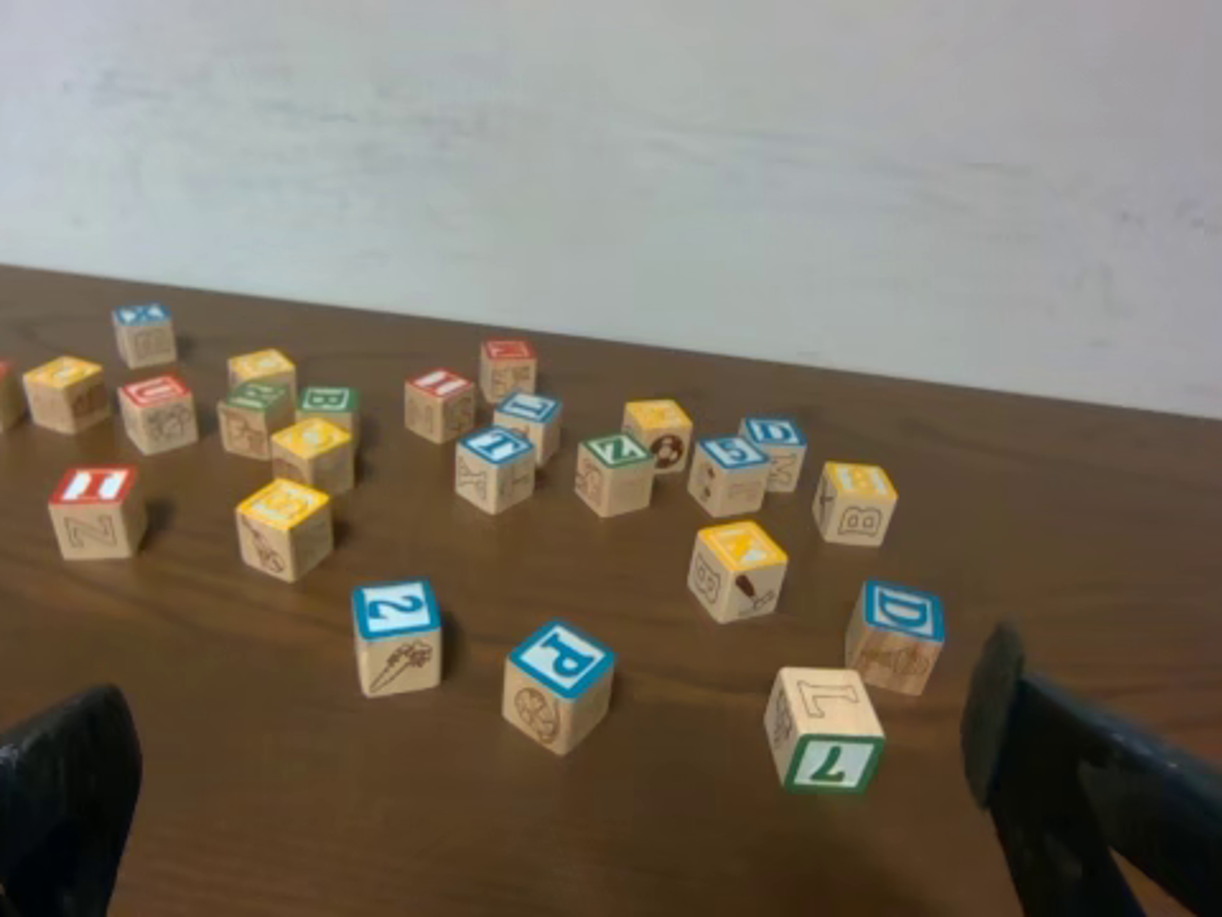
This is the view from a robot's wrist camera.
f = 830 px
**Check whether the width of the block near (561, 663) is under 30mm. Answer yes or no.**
no

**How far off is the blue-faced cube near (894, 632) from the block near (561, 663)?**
135mm

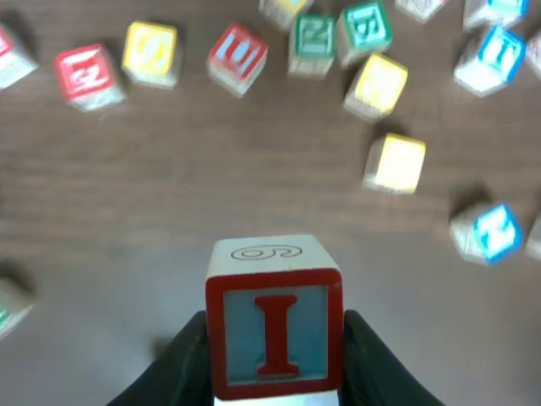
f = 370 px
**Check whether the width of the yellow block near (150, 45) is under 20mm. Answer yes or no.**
no

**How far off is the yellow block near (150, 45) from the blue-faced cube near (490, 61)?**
235mm

